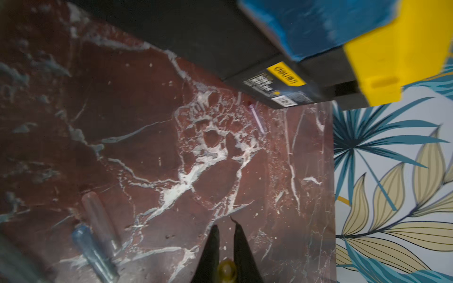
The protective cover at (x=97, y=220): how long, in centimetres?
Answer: 4.9 centimeters
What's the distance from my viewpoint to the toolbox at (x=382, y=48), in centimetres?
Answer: 9.9 centimeters
